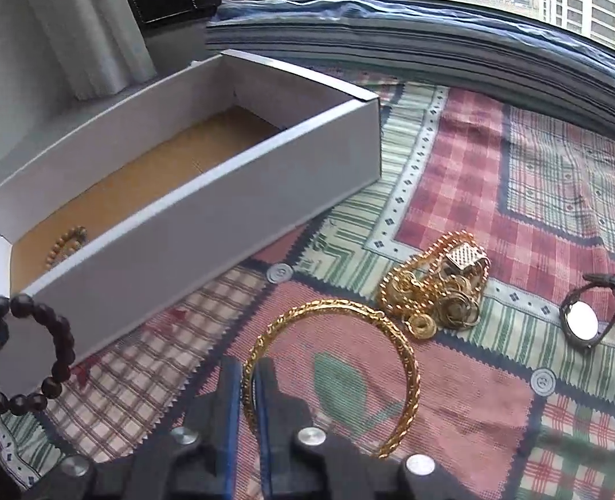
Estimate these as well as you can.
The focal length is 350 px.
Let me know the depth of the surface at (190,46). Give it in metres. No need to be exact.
Looks like 0.74 metres.

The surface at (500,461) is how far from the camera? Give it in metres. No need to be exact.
Depth: 0.18 metres.

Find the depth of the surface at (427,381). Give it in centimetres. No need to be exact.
I'd estimate 23 centimetres.

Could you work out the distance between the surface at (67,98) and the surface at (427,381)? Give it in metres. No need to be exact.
Approximately 1.25 metres.

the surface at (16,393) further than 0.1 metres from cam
yes

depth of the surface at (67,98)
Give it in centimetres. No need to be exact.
Close to 90 centimetres.

